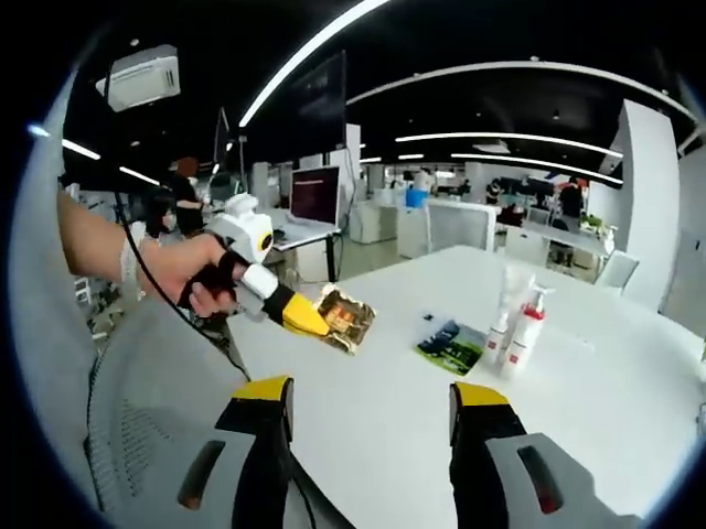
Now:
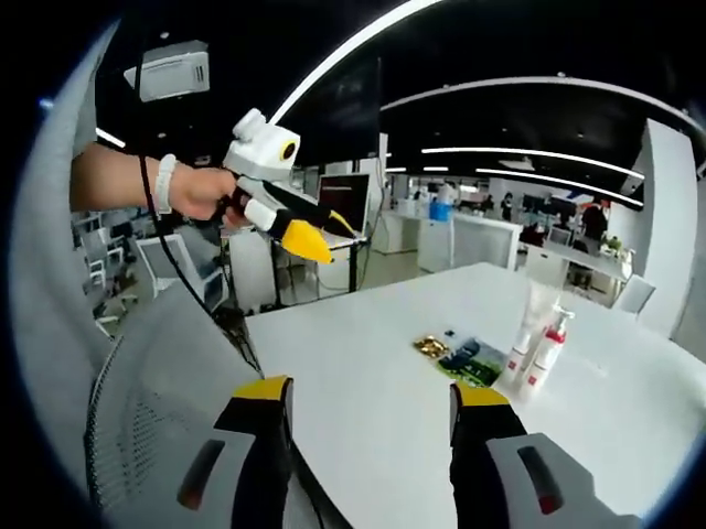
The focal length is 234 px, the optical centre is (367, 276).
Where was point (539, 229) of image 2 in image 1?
[518, 210]
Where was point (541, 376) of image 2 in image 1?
[521, 354]
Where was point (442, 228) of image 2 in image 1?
[419, 215]
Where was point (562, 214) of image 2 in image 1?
[538, 194]
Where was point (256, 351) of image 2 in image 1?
[240, 352]
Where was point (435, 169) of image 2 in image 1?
[410, 157]
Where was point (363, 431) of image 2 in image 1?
[348, 420]
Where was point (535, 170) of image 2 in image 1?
[511, 152]
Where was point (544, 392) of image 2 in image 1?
[527, 370]
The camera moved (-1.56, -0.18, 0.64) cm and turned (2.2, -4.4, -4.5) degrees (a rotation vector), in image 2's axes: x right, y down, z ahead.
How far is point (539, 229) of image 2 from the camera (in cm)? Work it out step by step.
Match in image 1: (518, 210)
Lens distortion: too large to triangulate
Depth by eye ≈ 189.5 cm
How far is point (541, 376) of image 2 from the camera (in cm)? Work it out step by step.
Match in image 1: (521, 354)
Lens distortion: too large to triangulate
Depth by eye ≈ 26.8 cm
